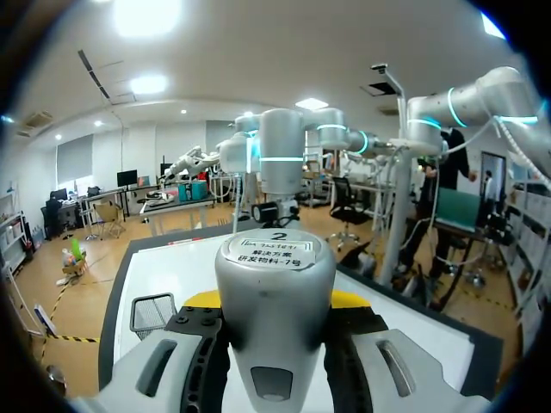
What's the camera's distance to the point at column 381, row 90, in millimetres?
2464 millimetres.
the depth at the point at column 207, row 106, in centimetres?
349.0 centimetres.
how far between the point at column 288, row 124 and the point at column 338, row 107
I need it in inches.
176.7 inches.
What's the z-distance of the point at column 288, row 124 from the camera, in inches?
13.6 inches.
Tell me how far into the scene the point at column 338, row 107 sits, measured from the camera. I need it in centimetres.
381.6 centimetres.
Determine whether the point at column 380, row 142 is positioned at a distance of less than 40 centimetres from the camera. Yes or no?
No.
